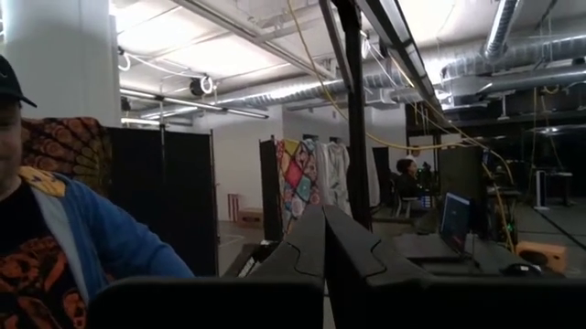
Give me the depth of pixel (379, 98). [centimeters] 552.7 cm
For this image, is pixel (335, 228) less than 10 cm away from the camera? yes
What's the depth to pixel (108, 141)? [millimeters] 1923 mm
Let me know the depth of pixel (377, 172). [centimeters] 567.2 cm
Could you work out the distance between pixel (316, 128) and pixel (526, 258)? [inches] 154.3 in
